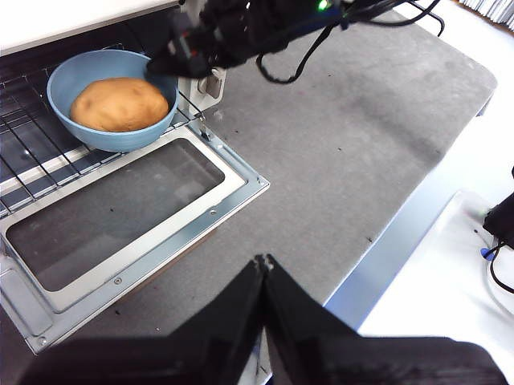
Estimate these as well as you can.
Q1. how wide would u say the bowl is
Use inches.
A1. About 4.8 inches.

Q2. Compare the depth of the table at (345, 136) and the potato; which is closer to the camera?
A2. Closer: the potato

